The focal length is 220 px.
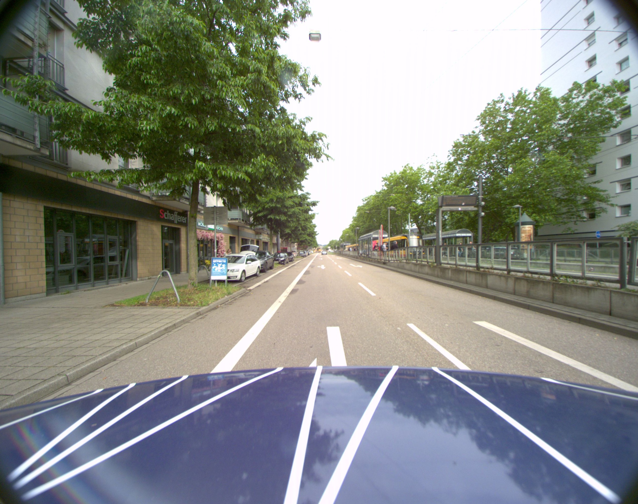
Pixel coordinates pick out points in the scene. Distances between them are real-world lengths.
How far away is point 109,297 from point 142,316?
3.73m

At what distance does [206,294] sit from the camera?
7.67 meters

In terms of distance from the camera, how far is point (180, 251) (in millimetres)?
14390

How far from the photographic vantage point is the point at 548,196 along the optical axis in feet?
92.4

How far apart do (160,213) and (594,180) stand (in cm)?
4652

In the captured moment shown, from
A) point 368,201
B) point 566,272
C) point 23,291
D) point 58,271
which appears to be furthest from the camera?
point 368,201

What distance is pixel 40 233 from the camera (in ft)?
23.6

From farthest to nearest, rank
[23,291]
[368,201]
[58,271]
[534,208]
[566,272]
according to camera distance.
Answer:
[368,201] → [534,208] → [566,272] → [58,271] → [23,291]

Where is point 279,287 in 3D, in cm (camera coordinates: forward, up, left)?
(1067, -157, 192)

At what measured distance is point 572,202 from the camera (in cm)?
2581

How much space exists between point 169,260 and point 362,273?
13.0 m

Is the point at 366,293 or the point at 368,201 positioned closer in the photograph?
the point at 366,293

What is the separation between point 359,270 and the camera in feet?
57.2

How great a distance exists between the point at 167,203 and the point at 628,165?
150 feet

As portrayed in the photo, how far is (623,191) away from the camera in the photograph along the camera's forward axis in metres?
25.7

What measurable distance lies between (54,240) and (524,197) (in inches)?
1497

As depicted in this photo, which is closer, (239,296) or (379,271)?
(239,296)

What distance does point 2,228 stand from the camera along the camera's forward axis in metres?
6.35

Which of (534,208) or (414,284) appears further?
(534,208)

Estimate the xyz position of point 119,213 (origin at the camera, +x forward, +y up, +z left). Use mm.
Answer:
(9943, 1807, 8886)

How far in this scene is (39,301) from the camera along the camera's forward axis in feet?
23.4

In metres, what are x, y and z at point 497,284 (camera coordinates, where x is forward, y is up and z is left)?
(6.63, -0.88, -5.25)

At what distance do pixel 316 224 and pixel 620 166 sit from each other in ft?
147
